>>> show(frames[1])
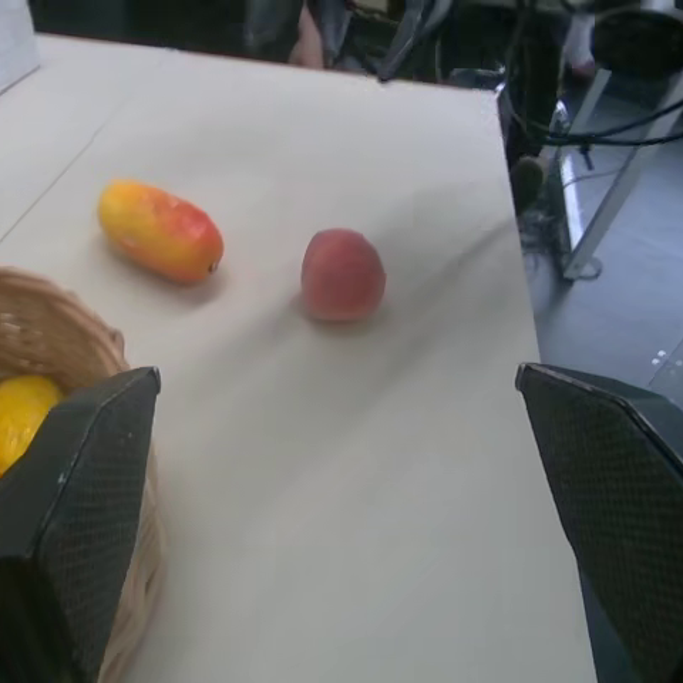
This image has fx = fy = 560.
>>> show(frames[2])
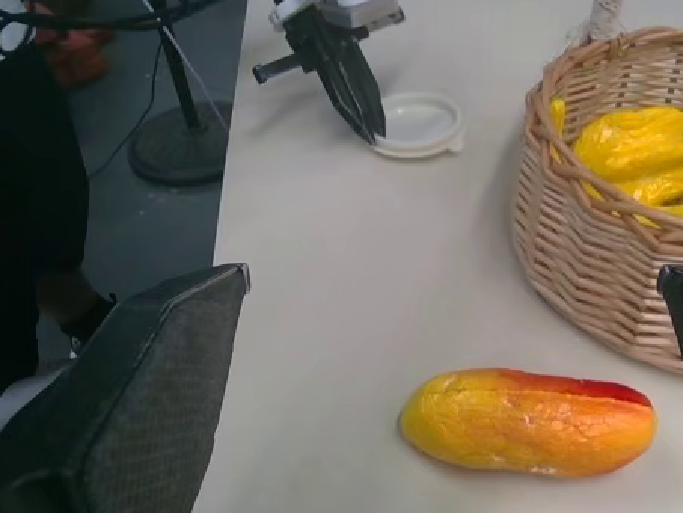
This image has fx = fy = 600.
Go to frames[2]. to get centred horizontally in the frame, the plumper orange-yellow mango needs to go left.
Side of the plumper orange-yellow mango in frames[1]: left.
